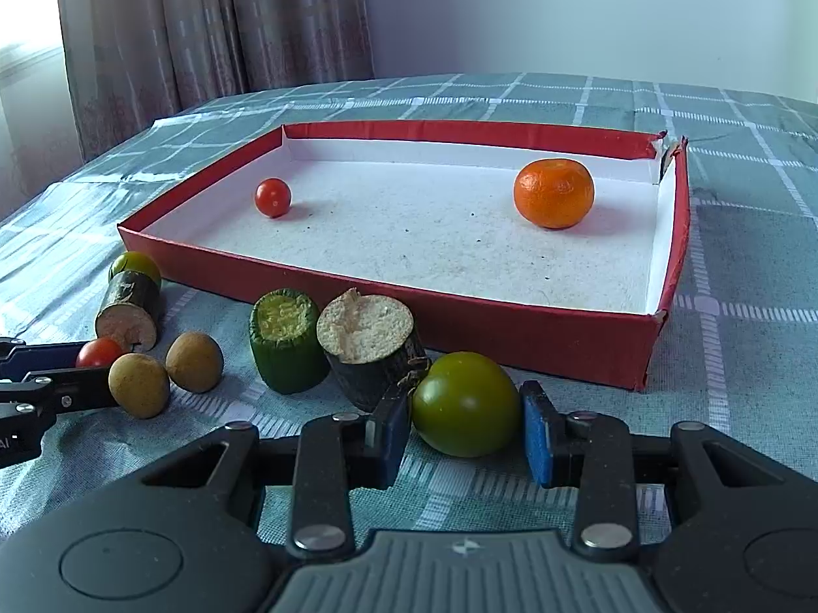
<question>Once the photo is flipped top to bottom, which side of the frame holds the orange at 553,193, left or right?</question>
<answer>right</answer>
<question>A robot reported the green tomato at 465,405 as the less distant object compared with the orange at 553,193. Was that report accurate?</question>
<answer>yes</answer>
